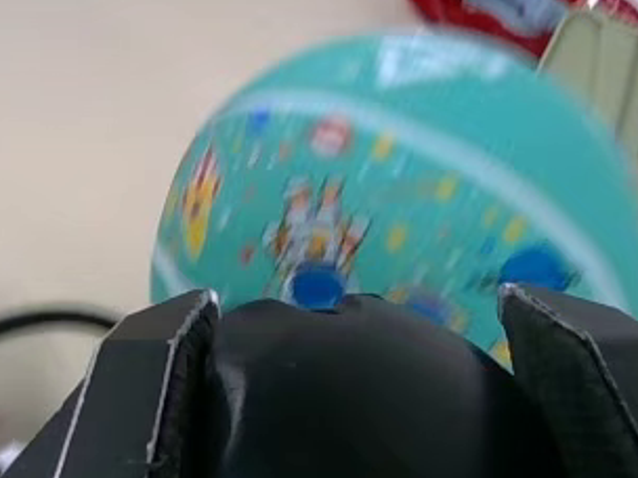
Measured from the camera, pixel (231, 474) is 3 in away.
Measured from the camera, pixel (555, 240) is 9 in away.
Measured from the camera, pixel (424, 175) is 9 in away.
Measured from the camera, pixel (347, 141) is 9 in away.
